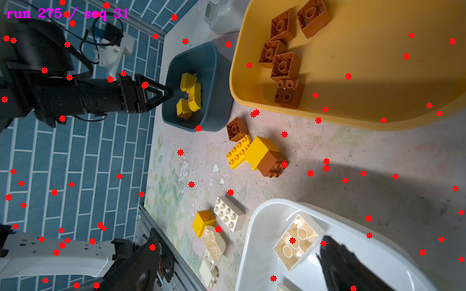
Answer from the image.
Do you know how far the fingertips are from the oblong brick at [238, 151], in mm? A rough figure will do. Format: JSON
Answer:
{"result_mm": 222}
